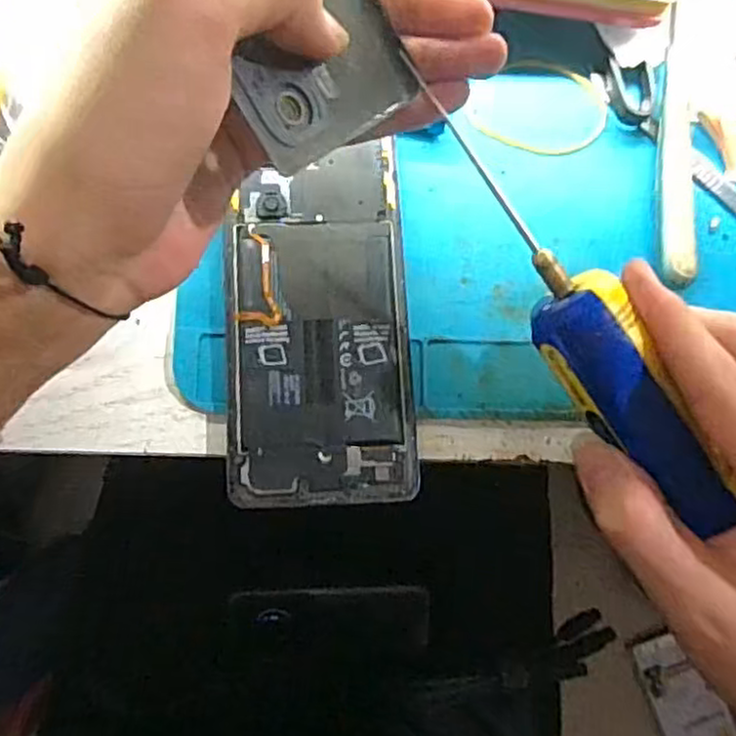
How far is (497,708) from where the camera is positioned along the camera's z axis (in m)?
0.513

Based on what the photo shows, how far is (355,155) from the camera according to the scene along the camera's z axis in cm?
29.3

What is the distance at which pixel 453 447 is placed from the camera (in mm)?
292

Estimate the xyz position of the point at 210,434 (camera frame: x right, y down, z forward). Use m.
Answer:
(-0.064, 0.026, 0.281)

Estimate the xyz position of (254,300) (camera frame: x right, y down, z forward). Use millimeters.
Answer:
(-46, -28, 278)

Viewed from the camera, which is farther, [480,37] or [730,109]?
[730,109]

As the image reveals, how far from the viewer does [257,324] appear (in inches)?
10.93

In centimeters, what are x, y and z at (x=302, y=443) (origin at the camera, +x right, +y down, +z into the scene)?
(-2.6, 2.9, 27.3)

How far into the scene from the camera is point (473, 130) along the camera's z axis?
31.1 cm

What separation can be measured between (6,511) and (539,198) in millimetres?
1044

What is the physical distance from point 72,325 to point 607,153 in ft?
0.790

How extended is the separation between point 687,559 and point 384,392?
117 millimetres

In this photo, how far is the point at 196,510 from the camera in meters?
0.478

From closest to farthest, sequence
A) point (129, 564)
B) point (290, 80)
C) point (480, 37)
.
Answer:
point (290, 80) → point (480, 37) → point (129, 564)

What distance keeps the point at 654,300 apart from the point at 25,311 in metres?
0.194

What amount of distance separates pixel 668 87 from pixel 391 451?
20.2 centimetres

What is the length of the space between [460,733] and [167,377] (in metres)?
0.353

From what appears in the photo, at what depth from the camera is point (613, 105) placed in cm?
31.7

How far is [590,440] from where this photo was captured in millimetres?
256

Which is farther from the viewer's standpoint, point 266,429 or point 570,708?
point 570,708

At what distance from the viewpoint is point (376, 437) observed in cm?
27.8

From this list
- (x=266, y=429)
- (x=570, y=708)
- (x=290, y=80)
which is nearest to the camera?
(x=290, y=80)

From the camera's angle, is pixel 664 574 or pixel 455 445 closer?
pixel 664 574
